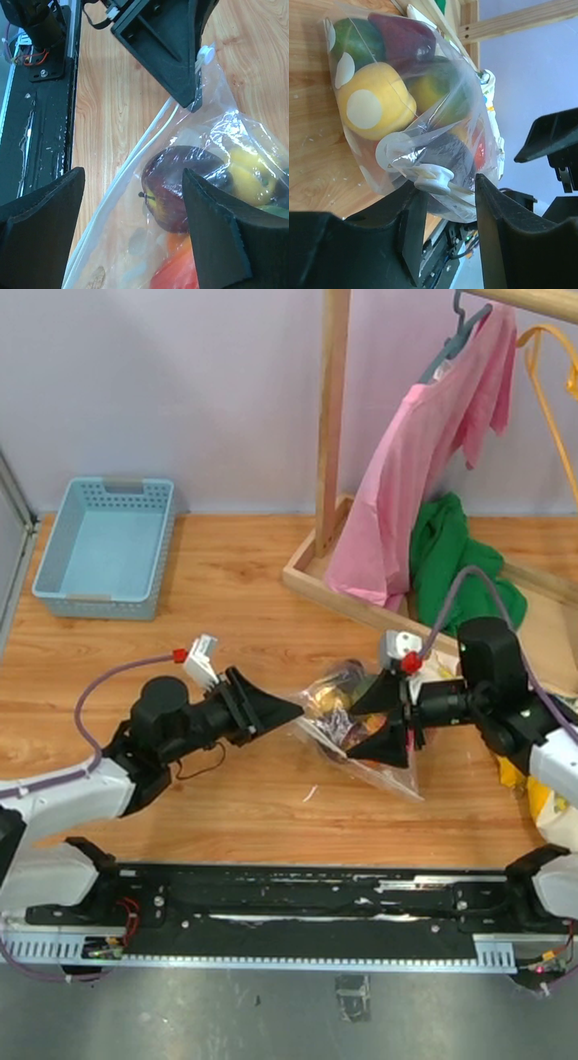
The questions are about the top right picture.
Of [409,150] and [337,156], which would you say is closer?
[409,150]

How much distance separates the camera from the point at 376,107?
179 mm

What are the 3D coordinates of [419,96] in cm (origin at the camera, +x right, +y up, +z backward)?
(-1.1, 3.8, -19.0)

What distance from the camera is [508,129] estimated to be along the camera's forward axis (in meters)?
0.75

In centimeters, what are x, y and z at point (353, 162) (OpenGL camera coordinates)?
(-8.9, -2.0, -27.0)

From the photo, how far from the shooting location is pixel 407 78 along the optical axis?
0.634 feet

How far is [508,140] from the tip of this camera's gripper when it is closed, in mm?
656

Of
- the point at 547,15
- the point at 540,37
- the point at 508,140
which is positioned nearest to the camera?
the point at 547,15

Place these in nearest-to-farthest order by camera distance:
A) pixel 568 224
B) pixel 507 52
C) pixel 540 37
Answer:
1. pixel 568 224
2. pixel 540 37
3. pixel 507 52

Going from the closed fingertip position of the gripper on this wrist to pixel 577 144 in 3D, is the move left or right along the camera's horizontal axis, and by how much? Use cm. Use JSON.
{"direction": "right", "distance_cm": 13.6}

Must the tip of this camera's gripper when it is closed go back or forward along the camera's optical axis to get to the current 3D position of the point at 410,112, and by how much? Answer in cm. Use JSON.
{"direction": "forward", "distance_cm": 3.6}

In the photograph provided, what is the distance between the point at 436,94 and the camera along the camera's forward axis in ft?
0.62

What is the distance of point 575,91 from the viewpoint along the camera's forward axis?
0.64 meters

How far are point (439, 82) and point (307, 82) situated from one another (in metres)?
0.13

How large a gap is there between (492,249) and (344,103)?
15.5cm

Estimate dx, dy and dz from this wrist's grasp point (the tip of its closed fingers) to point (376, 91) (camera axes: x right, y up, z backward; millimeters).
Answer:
(-54, 60, -33)

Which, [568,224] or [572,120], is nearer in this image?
[568,224]

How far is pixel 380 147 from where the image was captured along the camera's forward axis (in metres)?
0.17

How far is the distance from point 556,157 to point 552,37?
528 mm

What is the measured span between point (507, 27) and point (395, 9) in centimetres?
29.6

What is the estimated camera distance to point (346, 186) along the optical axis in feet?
0.85

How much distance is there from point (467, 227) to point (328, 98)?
1.292ft

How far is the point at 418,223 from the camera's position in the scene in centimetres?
10.9

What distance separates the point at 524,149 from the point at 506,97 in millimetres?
562

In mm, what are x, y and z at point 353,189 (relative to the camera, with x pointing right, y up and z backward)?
(-88, -50, -266)

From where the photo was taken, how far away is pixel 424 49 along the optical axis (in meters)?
0.22

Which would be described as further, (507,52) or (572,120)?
(507,52)
